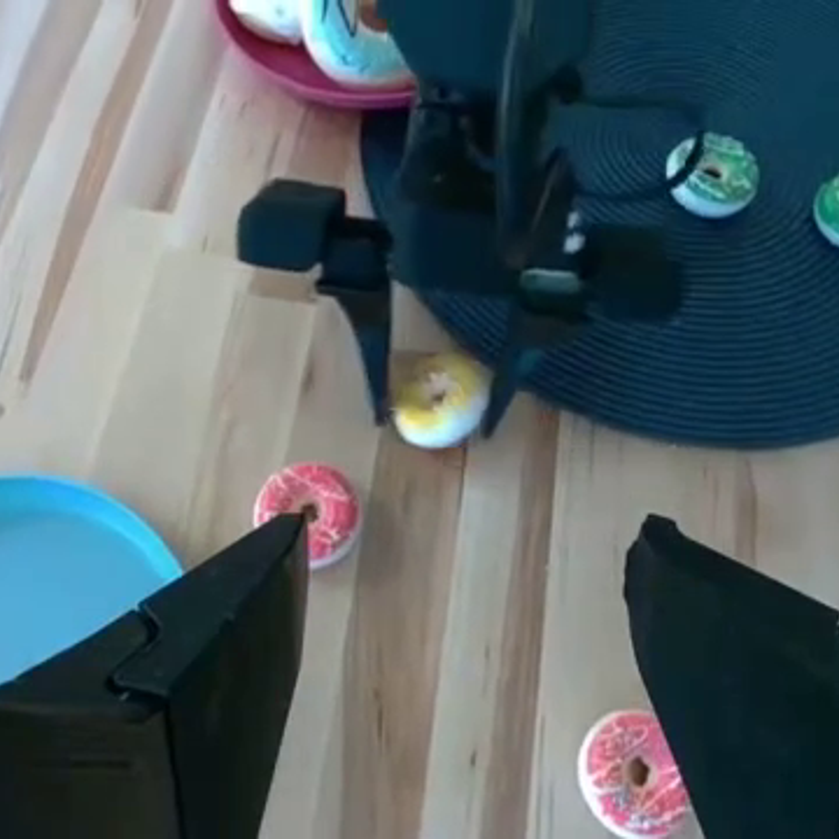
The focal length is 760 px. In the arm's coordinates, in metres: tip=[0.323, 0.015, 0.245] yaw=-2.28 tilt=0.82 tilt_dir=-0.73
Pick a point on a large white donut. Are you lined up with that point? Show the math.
Large white donut: pixel (355, 54)
Spot straight below the gripper: (424, 722)
Offset right in the picture ~ -0.037 m
Offset up in the picture ~ 0.338 m
Picture right, in the arm's axes = (cos(yaw), sin(yaw)) = (cos(-2.28), sin(-2.28)) = (-0.651, -0.759)
Picture up, in the arm's axes = (-sin(yaw), cos(yaw)) = (0.759, -0.651)
Move = offset right * picture right + offset up * picture up = -0.037 * (-0.651, -0.759) + 0.338 * (0.759, -0.651) = (0.281, -0.192) m
Goal = tip + move = (0.323, 0.015) + (0.281, -0.192) = (0.604, -0.177) m
Length of the move = sqrt(0.281**2 + (-0.192)**2) = 0.340 m
Lined up (within 0.02 m)? 0.340 >= 0.02, so no
